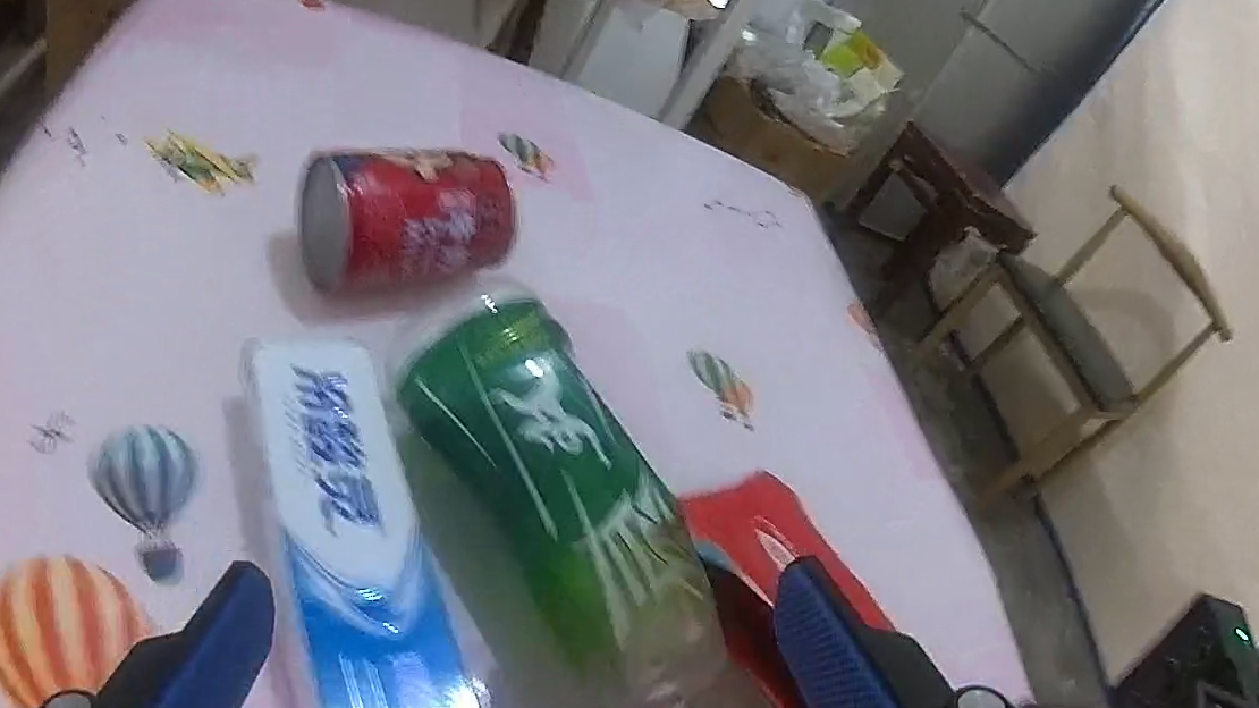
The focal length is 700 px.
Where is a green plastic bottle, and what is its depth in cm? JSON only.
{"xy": [495, 392], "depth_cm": 23.6}
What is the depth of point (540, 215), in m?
0.43
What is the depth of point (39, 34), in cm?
108.7
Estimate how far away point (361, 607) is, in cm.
19.7
